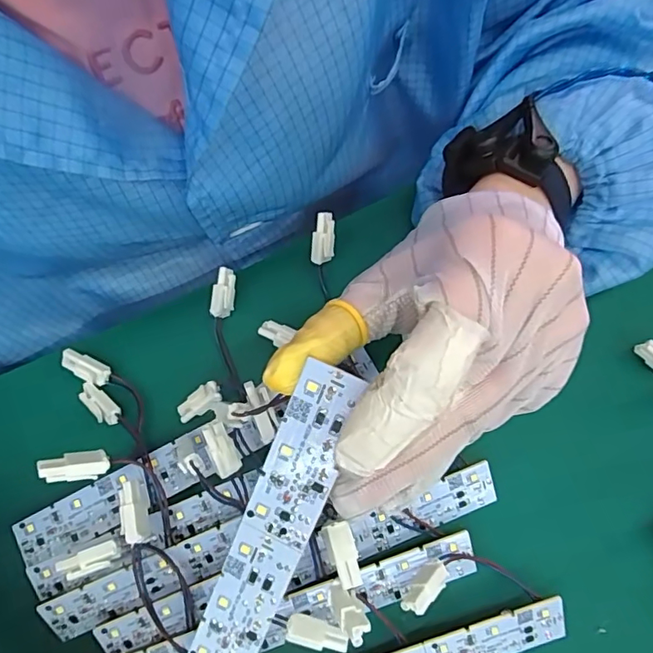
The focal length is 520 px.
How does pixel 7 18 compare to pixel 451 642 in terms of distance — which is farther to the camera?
pixel 451 642

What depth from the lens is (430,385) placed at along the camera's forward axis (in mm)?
141

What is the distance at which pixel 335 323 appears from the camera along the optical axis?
171 mm

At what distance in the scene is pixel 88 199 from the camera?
0.22 m

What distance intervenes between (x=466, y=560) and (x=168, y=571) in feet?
0.45

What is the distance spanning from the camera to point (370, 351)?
0.621 feet

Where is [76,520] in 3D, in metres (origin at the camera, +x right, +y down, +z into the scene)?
(-0.120, 0.094, 0.244)

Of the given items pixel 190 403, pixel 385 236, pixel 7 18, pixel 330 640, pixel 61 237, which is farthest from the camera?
pixel 385 236

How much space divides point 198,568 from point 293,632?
5.5cm

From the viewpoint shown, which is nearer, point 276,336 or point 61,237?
point 61,237

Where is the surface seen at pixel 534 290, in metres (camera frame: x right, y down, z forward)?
(0.059, -0.010, 0.150)

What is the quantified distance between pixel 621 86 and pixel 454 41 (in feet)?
0.27

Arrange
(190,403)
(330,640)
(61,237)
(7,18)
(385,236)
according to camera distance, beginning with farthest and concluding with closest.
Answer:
1. (385,236)
2. (190,403)
3. (61,237)
4. (330,640)
5. (7,18)

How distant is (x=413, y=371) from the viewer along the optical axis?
0.462 feet

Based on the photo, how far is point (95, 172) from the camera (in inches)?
7.91

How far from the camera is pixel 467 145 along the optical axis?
25.1cm

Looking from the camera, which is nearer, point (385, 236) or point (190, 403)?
point (190, 403)

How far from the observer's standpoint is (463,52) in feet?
0.91

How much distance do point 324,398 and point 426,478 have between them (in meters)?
0.05

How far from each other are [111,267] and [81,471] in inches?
6.13

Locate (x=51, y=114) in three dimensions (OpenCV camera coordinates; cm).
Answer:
(-9.5, -7.2, 18.7)

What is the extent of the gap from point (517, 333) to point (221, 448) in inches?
4.74

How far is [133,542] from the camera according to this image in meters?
0.22
